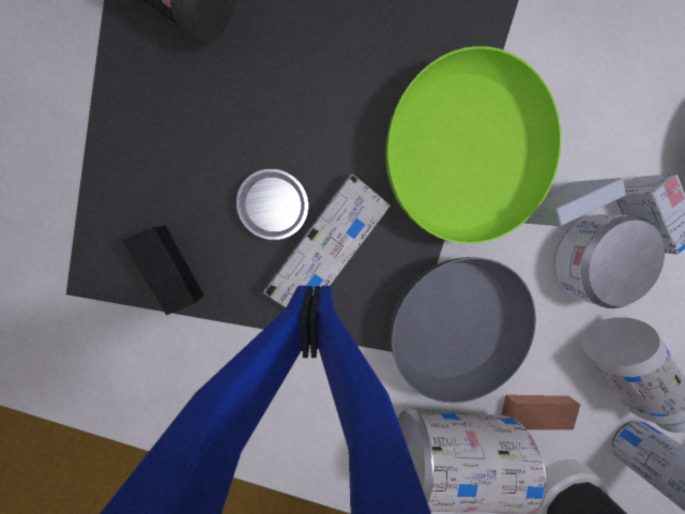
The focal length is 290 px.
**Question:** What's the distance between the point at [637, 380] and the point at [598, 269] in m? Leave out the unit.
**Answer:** 0.110

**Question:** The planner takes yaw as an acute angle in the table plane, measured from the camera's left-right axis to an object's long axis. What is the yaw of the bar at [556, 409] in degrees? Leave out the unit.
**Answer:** 7

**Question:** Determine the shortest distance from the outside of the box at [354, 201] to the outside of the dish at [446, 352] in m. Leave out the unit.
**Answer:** 0.054

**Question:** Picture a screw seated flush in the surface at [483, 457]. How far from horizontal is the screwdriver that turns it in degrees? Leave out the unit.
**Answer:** 46

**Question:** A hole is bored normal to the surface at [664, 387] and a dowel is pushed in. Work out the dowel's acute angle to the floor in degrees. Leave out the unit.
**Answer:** 77

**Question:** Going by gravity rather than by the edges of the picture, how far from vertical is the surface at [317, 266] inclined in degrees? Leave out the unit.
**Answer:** 90

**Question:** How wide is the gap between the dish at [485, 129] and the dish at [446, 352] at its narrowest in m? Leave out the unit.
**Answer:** 0.012

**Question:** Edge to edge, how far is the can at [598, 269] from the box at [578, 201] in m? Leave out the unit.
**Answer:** 0.022

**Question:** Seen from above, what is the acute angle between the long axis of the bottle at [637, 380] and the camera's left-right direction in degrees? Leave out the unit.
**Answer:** 48

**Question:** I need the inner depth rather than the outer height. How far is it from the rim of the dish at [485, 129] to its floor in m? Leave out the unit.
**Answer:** 0.021

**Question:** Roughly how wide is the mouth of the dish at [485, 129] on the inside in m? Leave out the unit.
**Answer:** 0.141

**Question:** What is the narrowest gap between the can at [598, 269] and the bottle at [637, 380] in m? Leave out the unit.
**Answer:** 0.024

